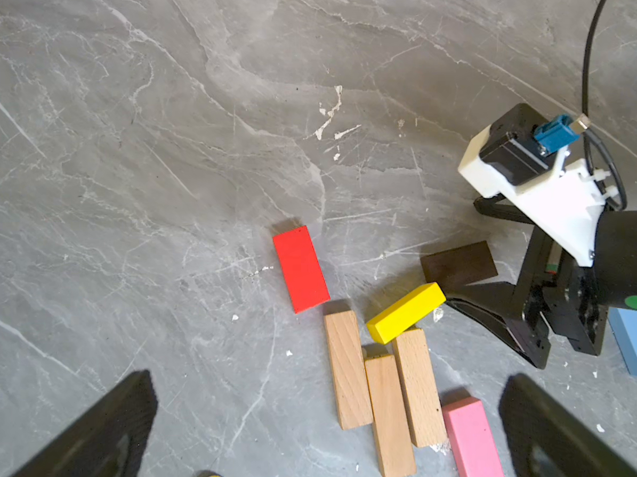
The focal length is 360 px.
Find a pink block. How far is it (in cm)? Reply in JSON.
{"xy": [475, 451], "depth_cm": 26.5}
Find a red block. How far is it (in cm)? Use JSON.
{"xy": [300, 269], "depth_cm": 28.7}
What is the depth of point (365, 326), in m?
0.295
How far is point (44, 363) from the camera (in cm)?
25.7
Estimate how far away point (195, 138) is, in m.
0.323
